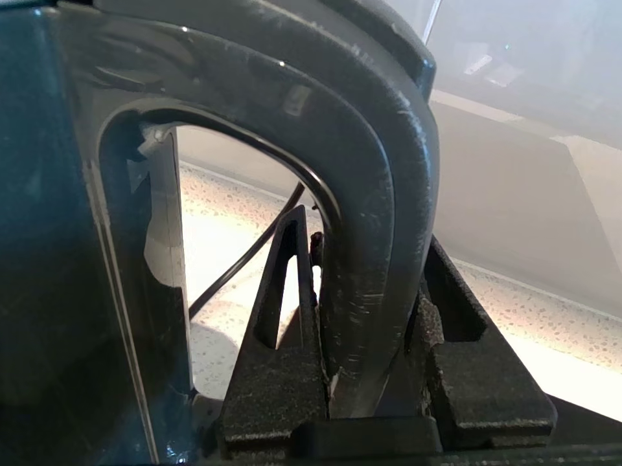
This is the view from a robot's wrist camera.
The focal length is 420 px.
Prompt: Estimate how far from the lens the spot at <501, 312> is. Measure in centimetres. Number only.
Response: 33.5

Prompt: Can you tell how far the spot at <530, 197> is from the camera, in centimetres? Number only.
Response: 31.2

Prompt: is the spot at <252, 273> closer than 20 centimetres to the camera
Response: No.

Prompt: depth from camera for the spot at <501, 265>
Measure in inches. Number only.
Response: 13.7

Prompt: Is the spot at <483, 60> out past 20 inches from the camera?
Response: No.

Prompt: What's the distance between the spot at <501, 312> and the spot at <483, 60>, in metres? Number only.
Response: 0.195

